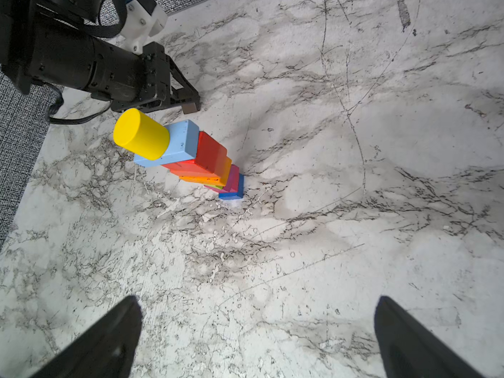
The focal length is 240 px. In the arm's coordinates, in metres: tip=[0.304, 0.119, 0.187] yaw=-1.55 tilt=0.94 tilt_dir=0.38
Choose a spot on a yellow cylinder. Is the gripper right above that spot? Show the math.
Yellow cylinder: pixel (141, 134)
Spot straight below the gripper: (331, 290)
Error right in the image ≈ -0.101 m
Error up in the image ≈ 0.106 m
Image right, in the arm's axes = (cos(yaw), sin(yaw)) = (cos(-1.55), sin(-1.55)) = (0.021, -1.000)
Image up, in the arm's axes = (-sin(yaw), cos(yaw)) = (1.000, 0.021)
Move = error right × image right + error up × image up = -0.101 × (0.021, -1.000) + 0.106 × (1.000, 0.021) = (0.104, 0.103) m
Target = tip + move = (0.304, 0.119) + (0.104, 0.103) = (0.408, 0.222) m
Distance to move = √(0.104² + 0.103²) = 0.146 m
Lined up (within 0.02 m)? 0.146 ≥ 0.02, so no
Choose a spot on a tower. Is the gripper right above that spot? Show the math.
Tower: pixel (201, 161)
Spot straight below the gripper: (331, 290)
Error right in the image ≈ -0.083 m
Error up in the image ≈ 0.103 m
Image right, in the arm's axes = (cos(yaw), sin(yaw)) = (cos(-1.55), sin(-1.55)) = (0.021, -1.000)
Image up, in the arm's axes = (-sin(yaw), cos(yaw)) = (1.000, 0.021)
Move = error right × image right + error up × image up = -0.083 × (0.021, -1.000) + 0.103 × (1.000, 0.021) = (0.101, 0.085) m
Target = tip + move = (0.304, 0.119) + (0.101, 0.085) = (0.405, 0.204) m
Distance to move = √(0.101² + 0.085²) = 0.132 m
Lined up (within 0.02 m)? 0.132 ≥ 0.02, so no
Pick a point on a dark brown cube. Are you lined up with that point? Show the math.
Dark brown cube: pixel (190, 107)
Spot straight below the gripper: (331, 290)
Error right in the image ≈ -0.196 m
Error up in the image ≈ 0.256 m
Image right, in the arm's axes = (cos(yaw), sin(yaw)) = (cos(-1.55), sin(-1.55)) = (0.021, -1.000)
Image up, in the arm's axes = (-sin(yaw), cos(yaw)) = (1.000, 0.021)
Move = error right × image right + error up × image up = -0.196 × (0.021, -1.000) + 0.256 × (1.000, 0.021) = (0.252, 0.201) m
Target = tip + move = (0.304, 0.119) + (0.252, 0.201) = (0.556, 0.320) m
Distance to move = √(0.252² + 0.201²) = 0.322 m
Lined up (within 0.02 m)? 0.322 ≥ 0.02, so no
